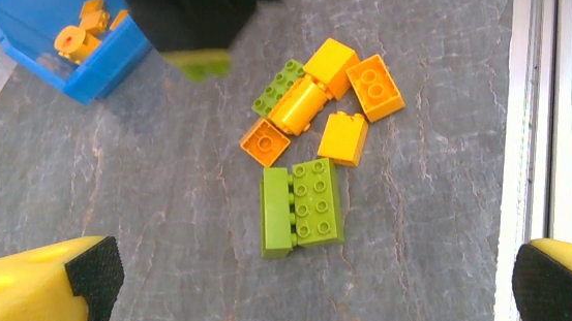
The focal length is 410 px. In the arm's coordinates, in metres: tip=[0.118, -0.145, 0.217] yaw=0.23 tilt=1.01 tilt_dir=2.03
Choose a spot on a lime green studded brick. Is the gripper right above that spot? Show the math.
Lime green studded brick: pixel (291, 73)
Going straight down, the gripper lands at: (433, 309)
Error right in the picture ≈ -0.104 m
Error up in the picture ≈ 0.206 m
Picture right, in the arm's axes = (cos(yaw), sin(yaw)) = (cos(0.23), sin(0.23)) = (0.974, 0.228)
Picture up, in the arm's axes = (-sin(yaw), cos(yaw)) = (-0.228, 0.974)
Move = error right × picture right + error up × picture up = -0.104 × (0.974, 0.228) + 0.206 × (-0.228, 0.974) = (-0.148, 0.177) m
Target = tip + move = (0.118, -0.145) + (-0.148, 0.177) = (-0.030, 0.032) m
Distance to move = √((-0.148)² + 0.177²) = 0.231 m
Lined up (within 0.02 m)? 0.231 ≥ 0.02, so no
